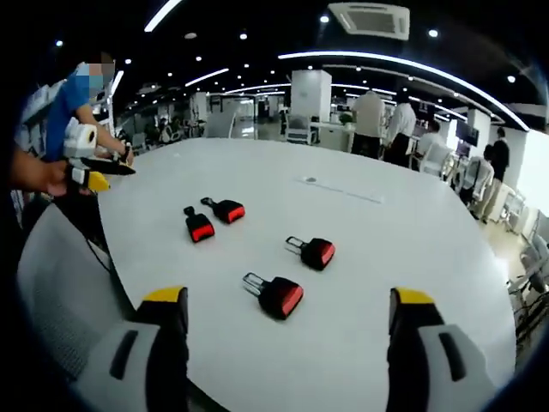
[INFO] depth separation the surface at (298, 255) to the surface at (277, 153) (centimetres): 66.0
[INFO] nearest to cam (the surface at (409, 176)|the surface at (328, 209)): surface at (328, 209)
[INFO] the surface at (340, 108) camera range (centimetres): 529.7
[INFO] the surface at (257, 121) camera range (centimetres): 586.9
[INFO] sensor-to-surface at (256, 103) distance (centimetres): 567.1
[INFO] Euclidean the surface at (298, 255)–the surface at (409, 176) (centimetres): 80.9
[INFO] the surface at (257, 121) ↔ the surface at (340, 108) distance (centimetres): 296.8
